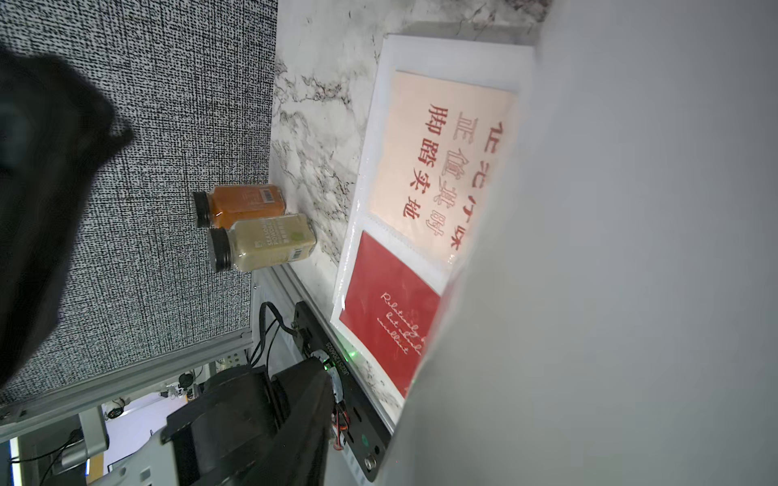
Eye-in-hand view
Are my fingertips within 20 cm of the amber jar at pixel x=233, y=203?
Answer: nope
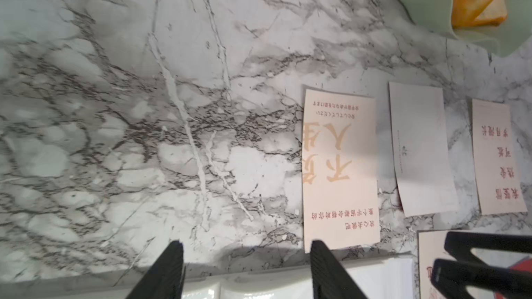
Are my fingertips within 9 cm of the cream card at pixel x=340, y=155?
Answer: nope
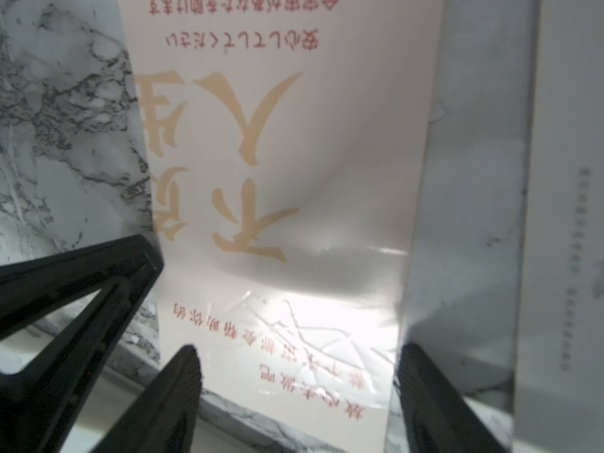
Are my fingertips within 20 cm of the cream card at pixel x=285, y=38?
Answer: yep
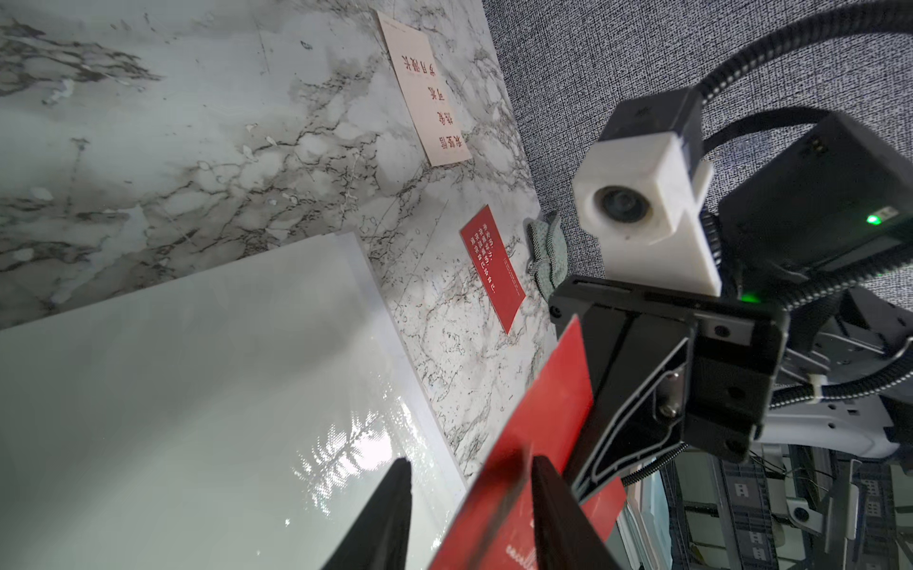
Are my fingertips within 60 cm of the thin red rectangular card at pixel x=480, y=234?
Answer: yep
